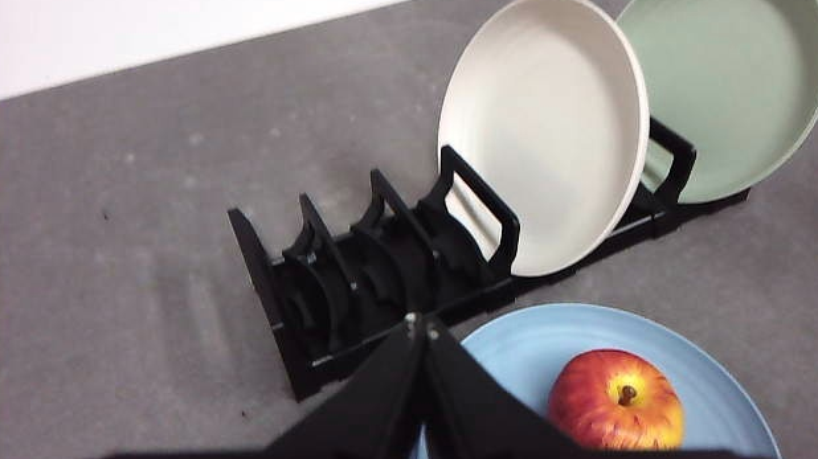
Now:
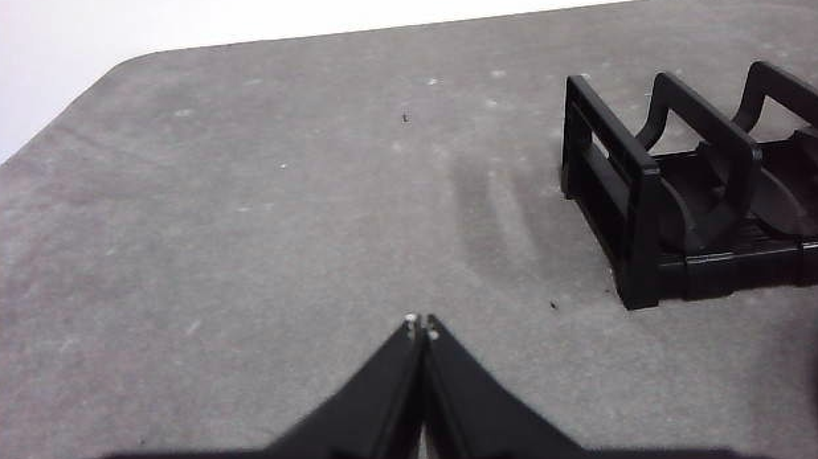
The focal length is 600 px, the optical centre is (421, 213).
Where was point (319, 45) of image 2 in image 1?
[2, 116]
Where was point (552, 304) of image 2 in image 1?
[243, 413]
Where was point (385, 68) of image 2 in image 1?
[80, 144]
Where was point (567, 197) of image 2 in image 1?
[256, 291]
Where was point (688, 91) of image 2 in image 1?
[319, 213]
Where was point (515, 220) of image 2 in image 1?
[213, 327]
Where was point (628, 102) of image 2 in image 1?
[309, 163]
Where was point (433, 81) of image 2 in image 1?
[131, 158]
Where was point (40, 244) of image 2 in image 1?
out of view
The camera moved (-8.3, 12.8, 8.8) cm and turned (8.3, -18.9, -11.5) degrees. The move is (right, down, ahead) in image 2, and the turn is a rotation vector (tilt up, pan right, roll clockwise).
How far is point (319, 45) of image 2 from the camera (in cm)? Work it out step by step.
Same point in image 1: (2, 116)
Lens distortion: small
Corrected for the turn = (2, 116) rotated by (-8.3, 18.9, 11.5) degrees = (267, 161)
Disparity in y = 161 - 45 = 116 px
Pixels from centre = 161 - 213 = -52 px
Depth = (focal length · move down - pixels from centre · move ahead) / disparity = (600 · 12.8 - (-52) · 8.8) / 116 = (7680 - (-457.6)) / 116 = 8137.6 / 116 = 70.2 cm
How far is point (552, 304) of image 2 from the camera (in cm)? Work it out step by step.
Same point in image 1: (243, 413)
Lens distortion: small
Corrected for the turn = (243, 413) rotated by (-8.3, 18.9, 11.5) degrees = (396, 481)
Disparity in y = 481 - 304 = 177 px
Pixels from centre = 481 - 213 = 268 px
Depth = (focal length · move down - pixels from centre · move ahead) / disparity = (600 · 12.8 - 268 · 8.8) / 177 = (7680 - 2358.4) / 177 = 5321.6 / 177 = 30.1 cm
